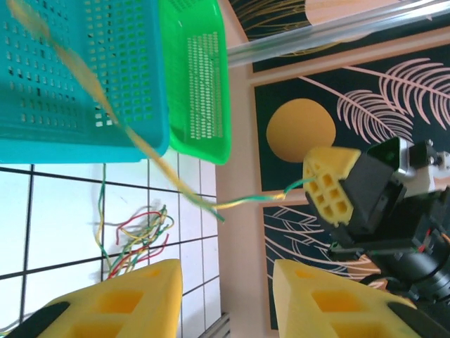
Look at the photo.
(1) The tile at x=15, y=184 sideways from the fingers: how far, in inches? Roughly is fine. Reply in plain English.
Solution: The TCP must translate sideways to align with the tile at x=15, y=184, by 8 in to the left.
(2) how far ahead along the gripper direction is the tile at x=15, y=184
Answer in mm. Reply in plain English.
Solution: The approach depth from the fingertips to the tile at x=15, y=184 is about 168 mm.
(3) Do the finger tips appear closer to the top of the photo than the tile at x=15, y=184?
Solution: No.
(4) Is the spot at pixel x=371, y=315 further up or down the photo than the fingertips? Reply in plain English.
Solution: In the photo, the spot at pixel x=371, y=315 appears further down.
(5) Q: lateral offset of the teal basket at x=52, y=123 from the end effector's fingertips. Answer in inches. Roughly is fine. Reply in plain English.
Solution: Compared with the fingertips, the teal basket at x=52, y=123 sits off to the side by 8 in to the left.
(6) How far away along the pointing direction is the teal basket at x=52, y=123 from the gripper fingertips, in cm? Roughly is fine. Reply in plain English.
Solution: The axial distance from the jaws to the teal basket at x=52, y=123 is 23 cm.
